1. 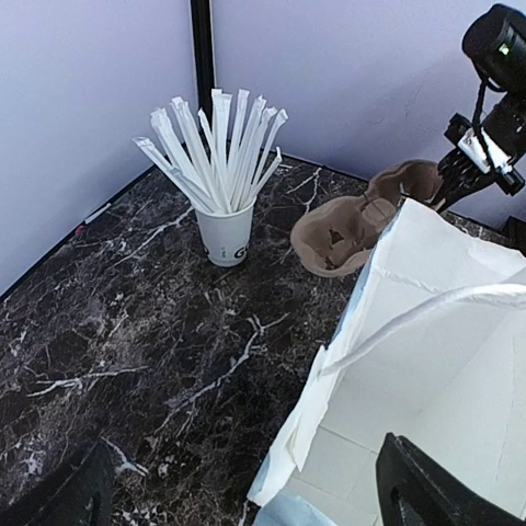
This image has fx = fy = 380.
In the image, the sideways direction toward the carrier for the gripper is right.
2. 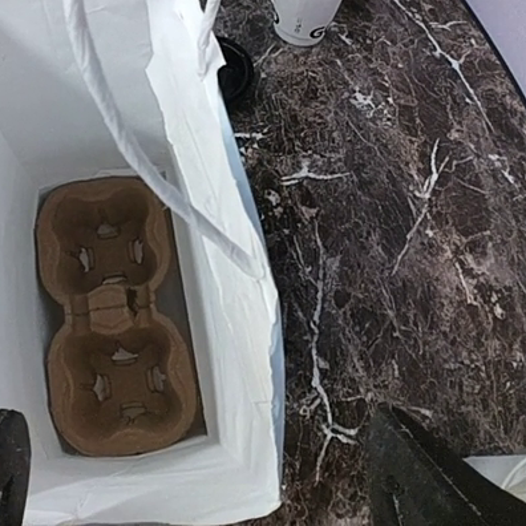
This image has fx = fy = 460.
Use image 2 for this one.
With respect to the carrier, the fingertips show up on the right side of the frame.
